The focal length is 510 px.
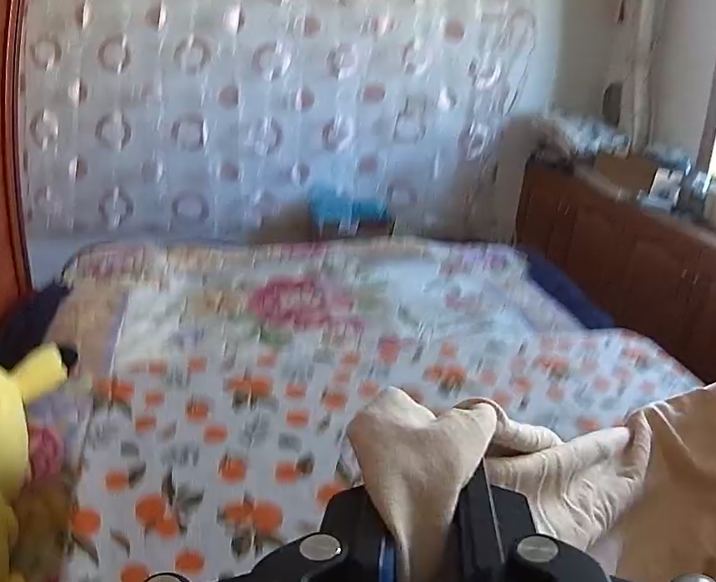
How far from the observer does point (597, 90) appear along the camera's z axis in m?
2.204

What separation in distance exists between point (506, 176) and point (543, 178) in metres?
0.179

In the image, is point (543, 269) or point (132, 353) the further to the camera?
point (543, 269)

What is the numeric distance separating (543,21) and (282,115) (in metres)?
1.237

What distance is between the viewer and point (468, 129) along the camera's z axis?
211.2cm

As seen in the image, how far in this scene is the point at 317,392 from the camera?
17.92 inches

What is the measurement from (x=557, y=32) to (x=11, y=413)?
95.75 inches

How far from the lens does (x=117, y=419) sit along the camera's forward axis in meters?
0.394

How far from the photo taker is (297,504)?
13.08 inches

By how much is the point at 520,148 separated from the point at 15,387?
218.6 centimetres

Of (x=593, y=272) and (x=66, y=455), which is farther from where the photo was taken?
(x=593, y=272)

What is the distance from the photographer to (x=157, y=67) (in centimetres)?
172.8

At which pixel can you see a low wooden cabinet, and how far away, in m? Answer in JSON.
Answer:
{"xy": [677, 273], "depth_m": 1.470}

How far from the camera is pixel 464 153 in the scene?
7.054ft

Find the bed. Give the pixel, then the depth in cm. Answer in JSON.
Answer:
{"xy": [277, 382], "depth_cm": 46.2}

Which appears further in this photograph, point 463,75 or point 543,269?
point 463,75

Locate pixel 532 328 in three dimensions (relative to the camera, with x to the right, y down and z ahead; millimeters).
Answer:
(415, 87, 1179)

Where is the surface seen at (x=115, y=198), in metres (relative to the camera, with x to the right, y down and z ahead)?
(-0.980, -0.375, 1.883)

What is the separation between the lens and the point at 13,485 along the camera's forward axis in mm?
500
